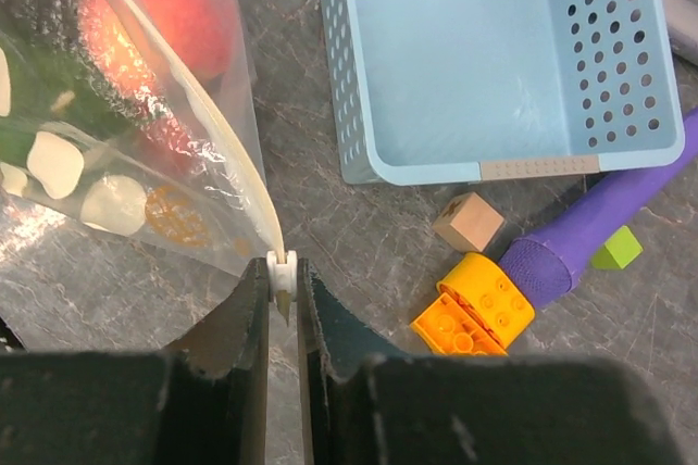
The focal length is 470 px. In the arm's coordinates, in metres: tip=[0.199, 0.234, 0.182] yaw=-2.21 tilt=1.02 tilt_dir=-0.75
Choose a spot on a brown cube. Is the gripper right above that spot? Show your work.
Brown cube: at (469, 223)
Where the gripper would land: (243, 270)
Gap right in the image ≈ 0.150 m
Gap up in the image ≈ 0.031 m
Image right, in the arm's axes = (cos(yaw), sin(yaw)) = (cos(-2.21), sin(-2.21)) = (-0.597, -0.803)
Image up, in the arm's axes = (-sin(yaw), cos(yaw)) = (0.803, -0.597)
Move = gap right × image right + gap up × image up = 0.150 × (-0.597, -0.803) + 0.031 × (0.803, -0.597) = (-0.065, -0.139) m
New position = tip + move = (0.199, 0.234) + (-0.065, -0.139) = (0.134, 0.095) m
Distance to move = √((-0.065)² + (-0.139)²) = 0.153 m
Lined up (within 0.02 m)? 0.153 ≥ 0.02, so no
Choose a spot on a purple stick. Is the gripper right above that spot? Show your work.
Purple stick: at (546, 260)
Where the gripper would land: (243, 270)
Gap right in the image ≈ 0.196 m
Gap up in the image ≈ 0.006 m
Image right, in the arm's axes = (cos(yaw), sin(yaw)) = (cos(-2.21), sin(-2.21)) = (-0.597, -0.803)
Image up, in the arm's axes = (-sin(yaw), cos(yaw)) = (0.803, -0.597)
Move = gap right × image right + gap up × image up = 0.196 × (-0.597, -0.803) + 0.006 × (0.803, -0.597) = (-0.112, -0.161) m
New position = tip + move = (0.199, 0.234) + (-0.112, -0.161) = (0.087, 0.073) m
Distance to move = √((-0.112)² + (-0.161)²) = 0.196 m
Lined up (within 0.02 m)? 0.196 ≥ 0.02, so no
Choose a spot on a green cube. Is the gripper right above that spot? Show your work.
Green cube: at (622, 249)
Where the gripper would land: (243, 270)
Gap right in the image ≈ 0.274 m
Gap up in the image ≈ 0.015 m
Image right, in the arm's axes = (cos(yaw), sin(yaw)) = (cos(-2.21), sin(-2.21)) = (-0.597, -0.803)
Image up, in the arm's axes = (-sin(yaw), cos(yaw)) = (0.803, -0.597)
Move = gap right × image right + gap up × image up = 0.274 × (-0.597, -0.803) + 0.015 × (0.803, -0.597) = (-0.152, -0.229) m
New position = tip + move = (0.199, 0.234) + (-0.152, -0.229) = (0.047, 0.005) m
Distance to move = √((-0.152)² + (-0.229)²) = 0.275 m
Lined up (within 0.02 m)? 0.275 ≥ 0.02, so no
